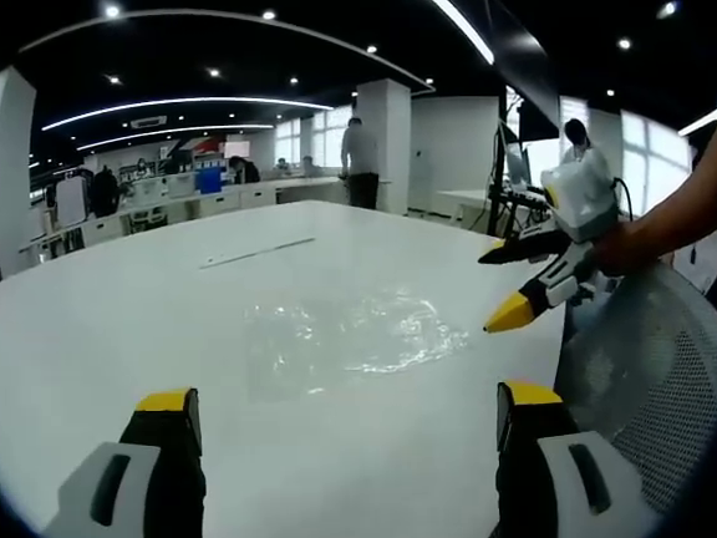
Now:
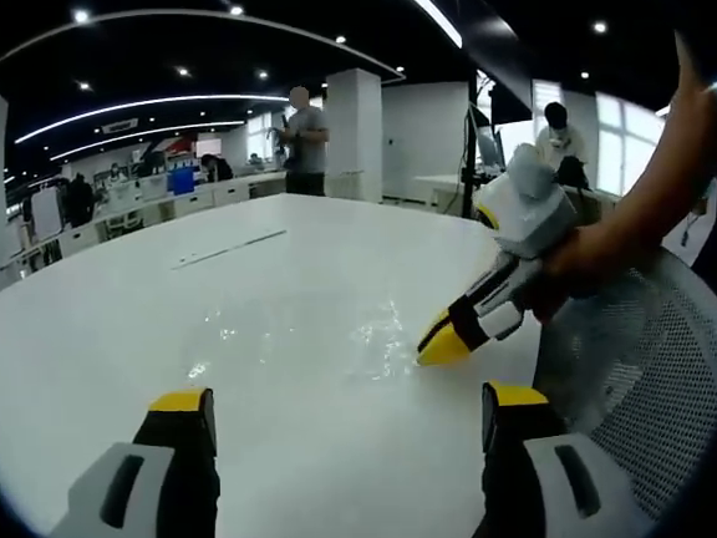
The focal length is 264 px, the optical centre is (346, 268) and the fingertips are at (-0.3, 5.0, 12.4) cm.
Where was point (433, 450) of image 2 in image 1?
[449, 454]
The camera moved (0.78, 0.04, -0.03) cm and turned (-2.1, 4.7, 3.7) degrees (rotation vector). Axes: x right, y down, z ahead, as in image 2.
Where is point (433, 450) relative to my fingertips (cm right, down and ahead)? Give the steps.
In image 1: (449, 454)
Lens distortion: too large to triangulate
Depth ≈ 15.0 cm
Right of the camera ≈ 6.3 cm
Down from the camera ≈ 13.2 cm
Offset = (right, down, depth) − fingertips = (6.3, 13.2, 15.0) − (-0.3, 5.0, 12.4) = (6.6, 8.2, 2.6) cm
Would closing now pinch that exact spot? no
